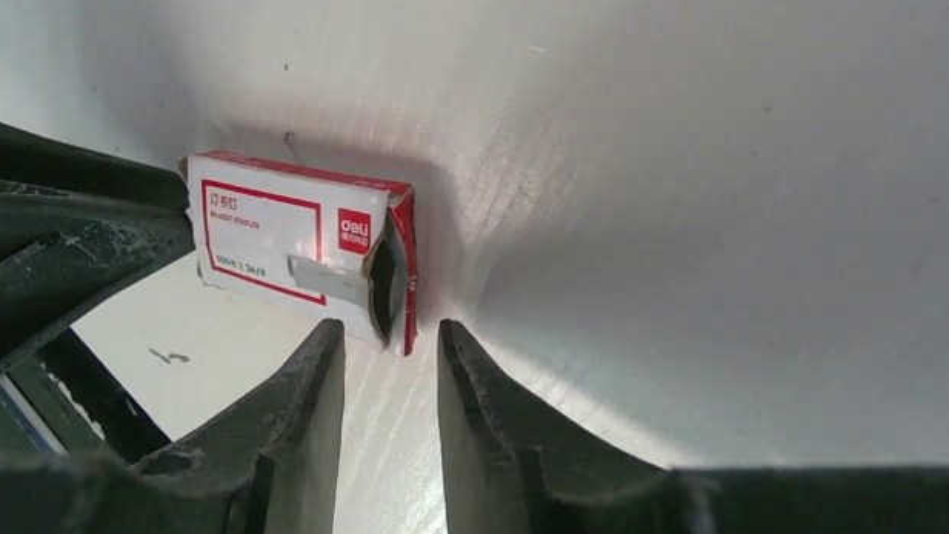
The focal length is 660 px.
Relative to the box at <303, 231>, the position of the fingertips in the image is lower.
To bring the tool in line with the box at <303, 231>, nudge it left.
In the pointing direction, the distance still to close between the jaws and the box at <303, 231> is 24 mm.
